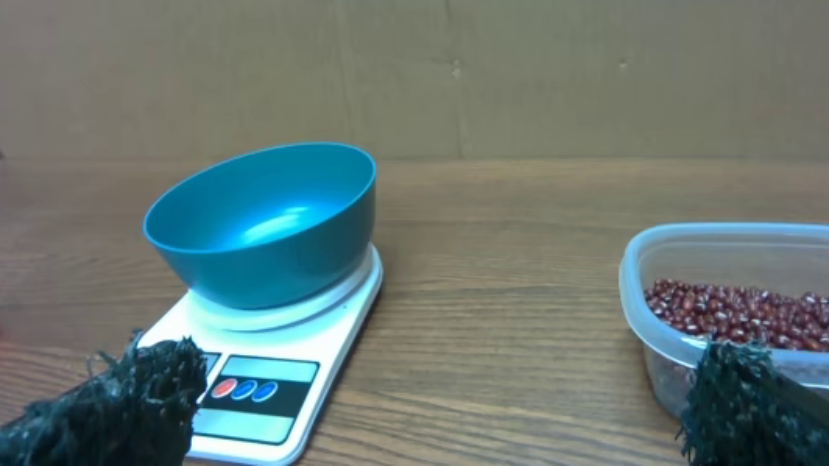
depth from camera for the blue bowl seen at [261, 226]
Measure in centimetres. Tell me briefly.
From the lens, the blue bowl seen at [261, 226] is about 43.9 centimetres away.

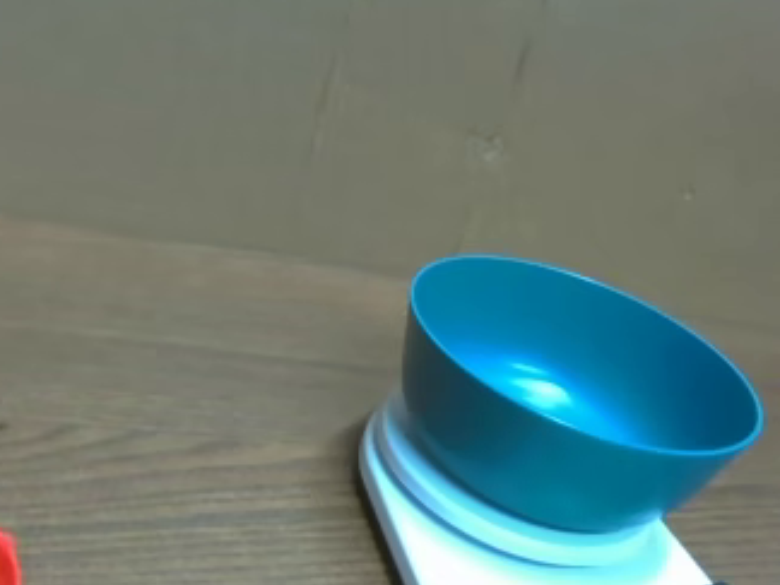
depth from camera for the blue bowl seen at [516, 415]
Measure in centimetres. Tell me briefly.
From the lens, the blue bowl seen at [516, 415] is about 30.1 centimetres away.

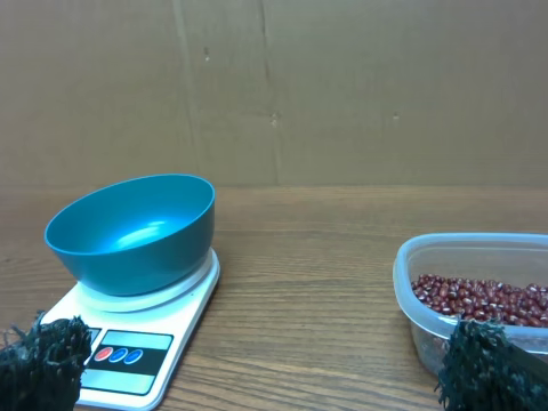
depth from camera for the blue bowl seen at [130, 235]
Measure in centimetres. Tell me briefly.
From the lens, the blue bowl seen at [130, 235] is about 43.9 centimetres away.

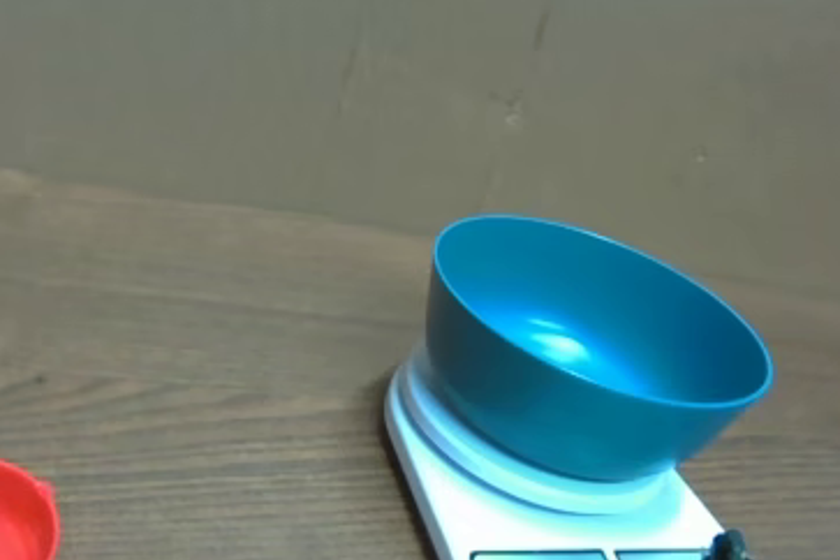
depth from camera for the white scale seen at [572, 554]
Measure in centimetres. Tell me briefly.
From the lens, the white scale seen at [572, 554] is about 32.6 centimetres away.

